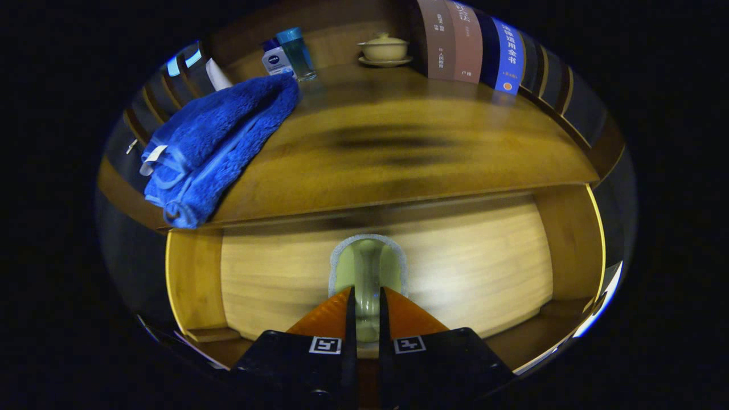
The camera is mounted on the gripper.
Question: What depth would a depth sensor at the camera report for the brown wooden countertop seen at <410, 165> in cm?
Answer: About 10.4 cm.

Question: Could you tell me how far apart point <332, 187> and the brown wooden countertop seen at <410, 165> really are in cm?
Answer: About 4.7 cm apart.

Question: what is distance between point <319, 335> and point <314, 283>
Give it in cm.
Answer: Best guess: 12.9 cm.

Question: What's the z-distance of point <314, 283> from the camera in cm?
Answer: Approximately 19.0 cm.

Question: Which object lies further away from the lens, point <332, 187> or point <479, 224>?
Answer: Point <479, 224> sits farther back.

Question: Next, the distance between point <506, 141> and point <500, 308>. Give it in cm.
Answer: Around 20.7 cm.

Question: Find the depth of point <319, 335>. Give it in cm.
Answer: Roughly 6.9 cm from the viewpoint.

